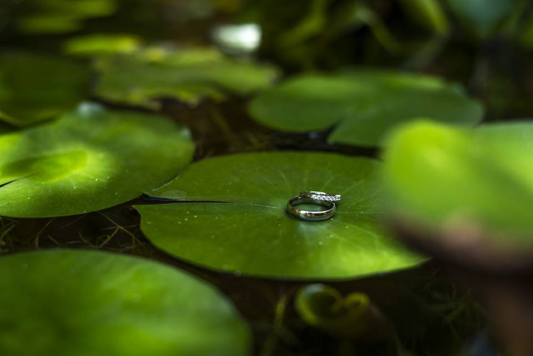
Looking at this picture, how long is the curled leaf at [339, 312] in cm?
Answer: roughly 3.7 cm
